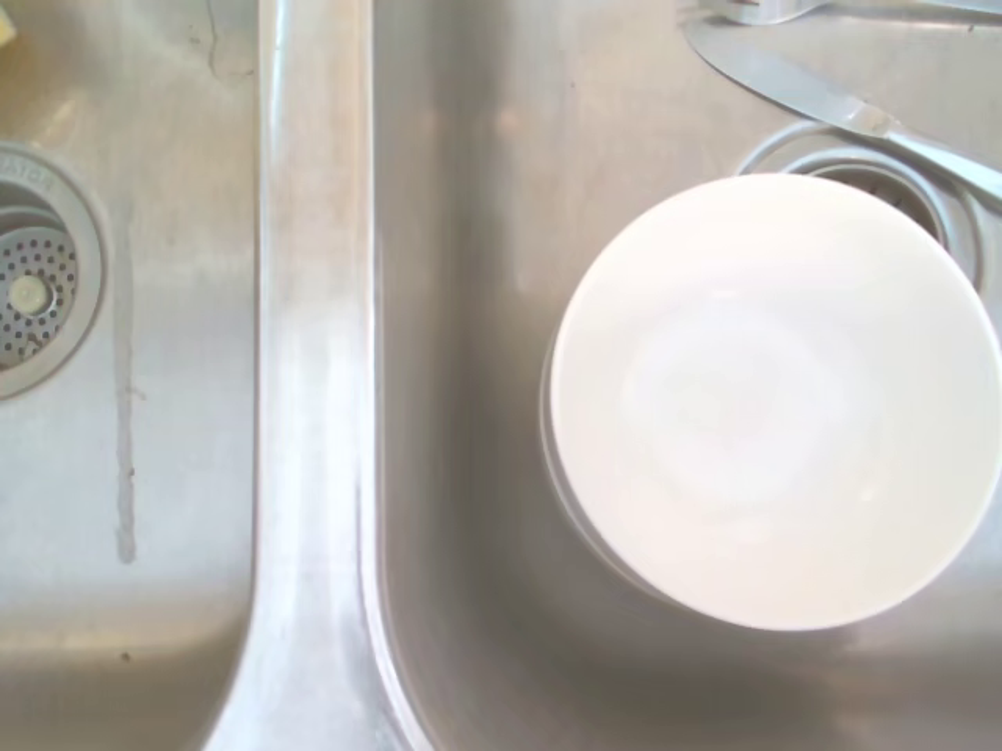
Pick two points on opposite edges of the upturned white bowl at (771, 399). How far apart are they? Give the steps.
Real size ≈ 14.9 cm
Opposite edges: (773, 174), (773, 629)
Size in the image = 629 − 174 = 455 px
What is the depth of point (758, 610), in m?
0.30
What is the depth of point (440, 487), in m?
0.33
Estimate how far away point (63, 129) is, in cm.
41.7
